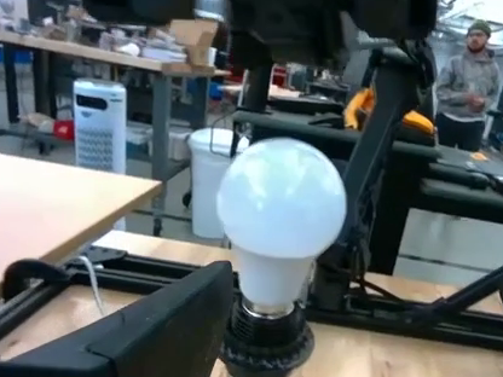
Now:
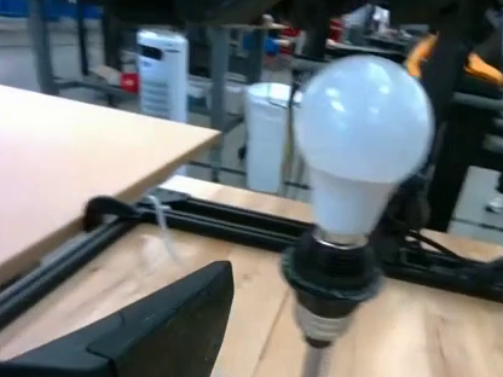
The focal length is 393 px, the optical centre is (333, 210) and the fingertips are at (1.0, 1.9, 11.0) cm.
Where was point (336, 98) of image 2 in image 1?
[255, 179]
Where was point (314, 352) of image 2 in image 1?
out of view
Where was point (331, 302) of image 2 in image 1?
[262, 373]
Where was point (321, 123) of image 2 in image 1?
[241, 204]
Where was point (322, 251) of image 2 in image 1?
[250, 323]
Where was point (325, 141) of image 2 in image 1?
[247, 221]
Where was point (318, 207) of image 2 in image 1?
[245, 280]
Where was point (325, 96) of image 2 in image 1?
[245, 177]
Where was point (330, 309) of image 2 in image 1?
out of view
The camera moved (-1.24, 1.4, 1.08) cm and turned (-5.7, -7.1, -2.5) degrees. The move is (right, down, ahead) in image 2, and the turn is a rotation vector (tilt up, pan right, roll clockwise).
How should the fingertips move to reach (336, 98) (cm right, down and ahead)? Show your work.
Match in image 1: (255, 179)
Lens distortion: small
With the camera's turn undone = (255, 179) rotated by (5.7, 7.1, 2.5) degrees = (306, 138)
Shift in y = 138 - 98 = 40 px
Pixels from centre = 138 - 210 = -72 px
Depth = (focal length * move down - pixels from centre * move ahead) / shift = (393 * 1.4 - (-72) * 1.08) / 40 = (550.2 - (-77.76)) / 40 = 627.96 / 40 = 15.7 cm
Right of the camera = (x - centre x) * depth / focal length = (336 - 333) * 15.7 / 393 = 0.1 cm
Down from the camera = (y - centre y) * depth / focal length = (98 - 210) * 15.7 / 393 = -4.5 cm
Offset = (right, down, depth) - fingertips = (0.1, -4.5, 15.7) - (1.0, 1.9, 11.0) = (-0.9, -6.4, 4.7) cm
Would closing now pinch that exact spot? no
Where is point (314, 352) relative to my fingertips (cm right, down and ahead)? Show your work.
Match in image 1: out of view, so can't triangulate
Estimated depth ≈ 22.7 cm
Right of the camera = (x - centre x) * depth / focal length = (314 - 333) * 22.7 / 393 = -1.1 cm
Down from the camera = (y - centre y) * depth / focal length = (352 - 210) * 22.7 / 393 = 8.2 cm
Offset = (right, down, depth) - fingertips = (-1.1, 8.2, 22.7) - (1.0, 1.9, 11.0) = (-2.1, 6.3, 11.7) cm
Would closing now pinch that exact spot? no
